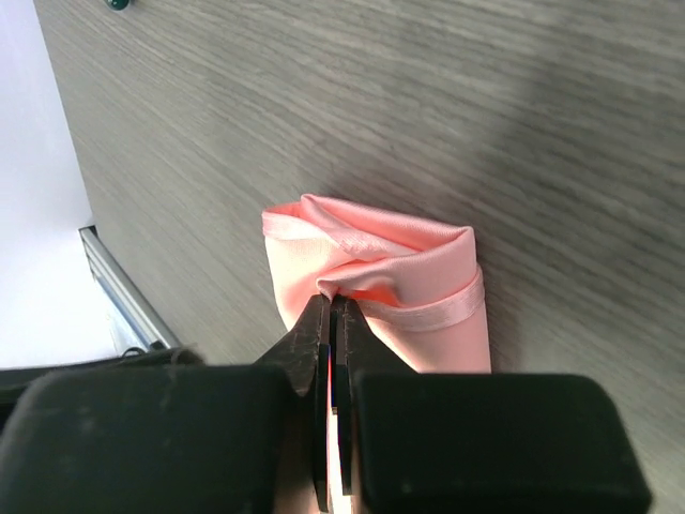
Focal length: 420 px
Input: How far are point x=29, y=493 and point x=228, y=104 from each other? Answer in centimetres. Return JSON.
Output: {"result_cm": 18.4}
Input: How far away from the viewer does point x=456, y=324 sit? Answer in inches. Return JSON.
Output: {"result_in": 4.9}
